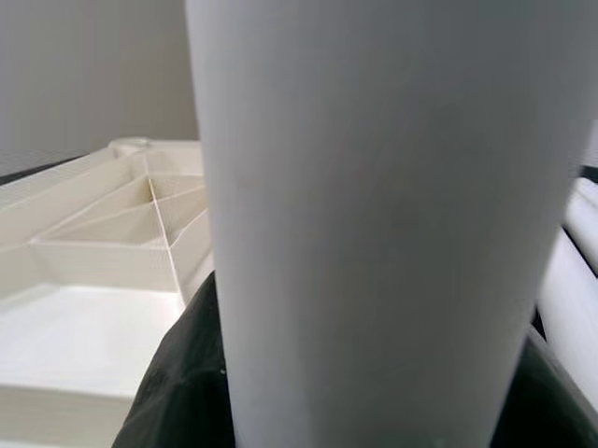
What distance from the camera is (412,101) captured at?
0.146 ft

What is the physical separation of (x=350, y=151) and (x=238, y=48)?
0.019 metres

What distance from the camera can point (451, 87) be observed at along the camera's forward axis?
0.044 metres

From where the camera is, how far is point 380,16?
4.1 centimetres

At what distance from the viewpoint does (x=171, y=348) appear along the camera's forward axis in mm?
63

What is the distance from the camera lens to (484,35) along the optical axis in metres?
0.042

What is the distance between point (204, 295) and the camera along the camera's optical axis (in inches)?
2.82

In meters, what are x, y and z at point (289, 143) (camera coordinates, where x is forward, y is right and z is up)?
(0.048, -0.001, 0.009)

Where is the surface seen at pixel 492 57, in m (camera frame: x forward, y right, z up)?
(0.043, 0.022, 0.018)

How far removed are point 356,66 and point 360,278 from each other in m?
0.027

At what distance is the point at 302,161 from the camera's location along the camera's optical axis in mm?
48

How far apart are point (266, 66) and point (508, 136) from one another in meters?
0.031

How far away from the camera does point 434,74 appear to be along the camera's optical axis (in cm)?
4.4

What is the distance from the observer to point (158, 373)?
6.0 centimetres

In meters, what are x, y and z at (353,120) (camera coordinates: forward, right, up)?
(0.046, 0.007, 0.012)
